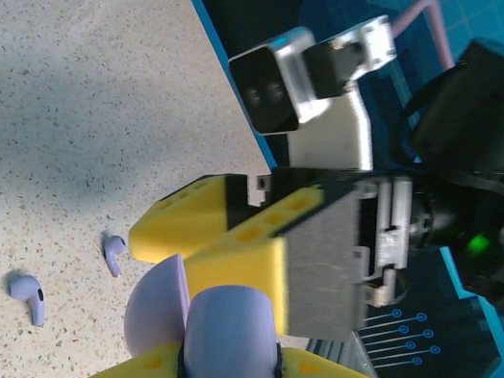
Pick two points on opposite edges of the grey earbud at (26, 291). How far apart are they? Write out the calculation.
Actual size ~ 2.6 cm
Edge pixels: (17, 279), (43, 313)
Apparent size = sqrt((43 - 17)**2 + (313 - 279)**2) = 43 px
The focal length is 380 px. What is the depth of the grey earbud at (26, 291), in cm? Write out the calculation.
Depth = focal length * actual size / apparent size = 380 * 2.6 / 43 = 23.0 cm
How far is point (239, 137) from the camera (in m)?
0.59
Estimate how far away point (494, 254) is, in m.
0.21
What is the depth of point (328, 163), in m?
0.19
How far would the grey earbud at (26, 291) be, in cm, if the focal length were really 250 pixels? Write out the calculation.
Depth = focal length * actual size / apparent size = 250 * 2.6 / 43 = 15.1 cm
